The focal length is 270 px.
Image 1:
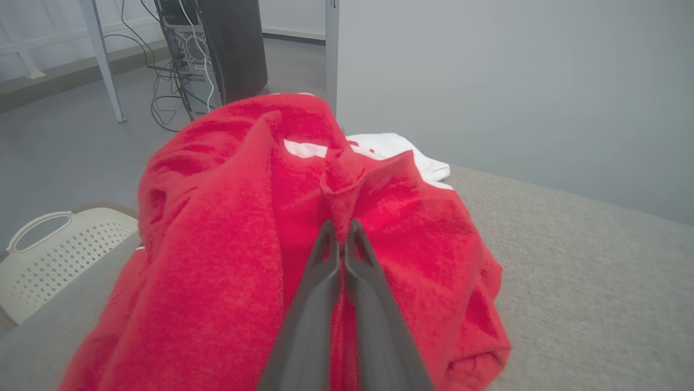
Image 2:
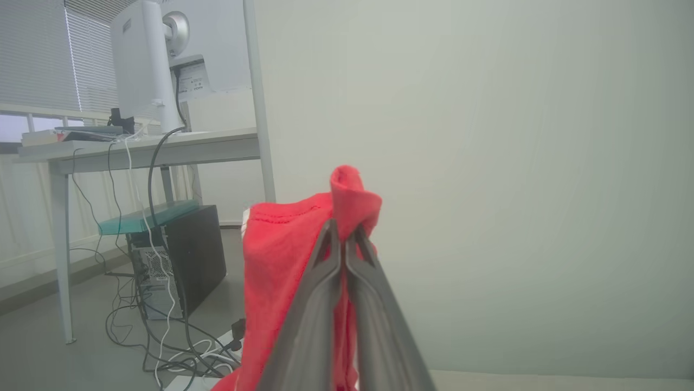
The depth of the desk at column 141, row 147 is 72cm.
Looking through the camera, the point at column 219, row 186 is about 281cm away.
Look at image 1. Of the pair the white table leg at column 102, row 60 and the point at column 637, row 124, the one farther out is the white table leg at column 102, row 60.
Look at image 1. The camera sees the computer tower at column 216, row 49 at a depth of 99cm.
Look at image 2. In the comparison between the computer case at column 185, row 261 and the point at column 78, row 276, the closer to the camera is the computer case at column 185, row 261.
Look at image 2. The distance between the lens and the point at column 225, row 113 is 241cm.
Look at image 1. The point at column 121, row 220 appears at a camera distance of 54cm.
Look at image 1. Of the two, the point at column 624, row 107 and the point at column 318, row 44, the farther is the point at column 318, row 44.
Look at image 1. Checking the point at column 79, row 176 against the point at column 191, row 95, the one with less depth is the point at column 79, row 176.
